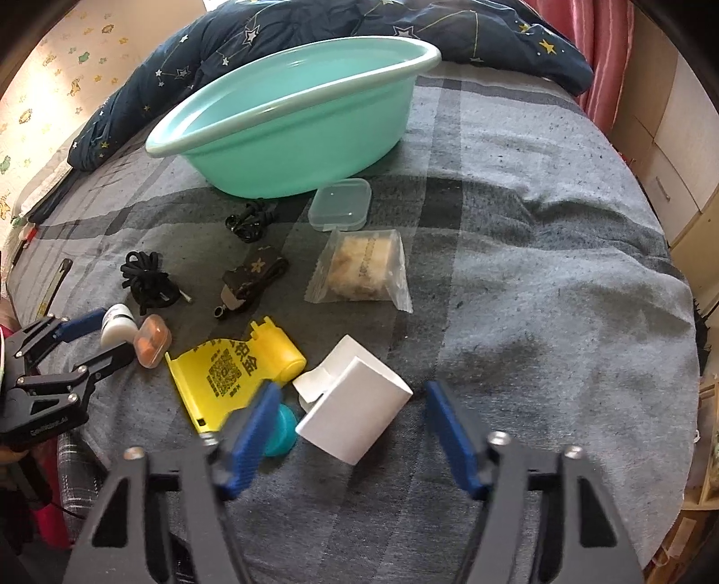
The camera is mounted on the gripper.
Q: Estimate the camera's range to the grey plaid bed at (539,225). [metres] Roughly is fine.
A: It's roughly 0.16 m from the lens.
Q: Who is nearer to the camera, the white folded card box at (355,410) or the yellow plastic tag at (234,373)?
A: The white folded card box is nearer.
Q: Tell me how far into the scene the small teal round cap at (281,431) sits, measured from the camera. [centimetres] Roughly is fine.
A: Around 12 cm.
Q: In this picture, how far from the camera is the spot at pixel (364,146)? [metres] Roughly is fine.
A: Depth: 0.17 m.
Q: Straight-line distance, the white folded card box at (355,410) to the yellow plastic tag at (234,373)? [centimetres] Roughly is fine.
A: About 8 cm apart.
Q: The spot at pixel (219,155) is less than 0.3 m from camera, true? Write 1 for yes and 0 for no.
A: 1
